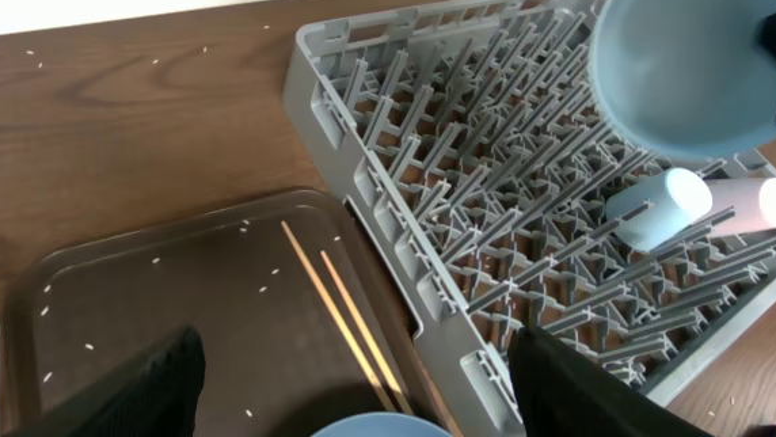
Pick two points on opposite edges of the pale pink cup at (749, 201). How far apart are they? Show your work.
True size ≈ 6.2 cm
Endpoints: (748, 179), (752, 231)
Size in pixels = sqrt((752 - 748)^2 + (231 - 179)^2) = 52 px
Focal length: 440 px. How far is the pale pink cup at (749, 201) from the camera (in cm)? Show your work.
Distance from the camera = focal length * true size / size in pixels = 440 * 6.2 / 52 = 52.5 cm
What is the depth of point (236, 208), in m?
0.442
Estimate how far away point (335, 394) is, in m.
0.377
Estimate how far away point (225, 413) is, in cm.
35.0
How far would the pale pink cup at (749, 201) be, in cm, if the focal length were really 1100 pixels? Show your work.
Distance from the camera = focal length * true size / size in pixels = 1100 * 6.2 / 52 = 131.2 cm
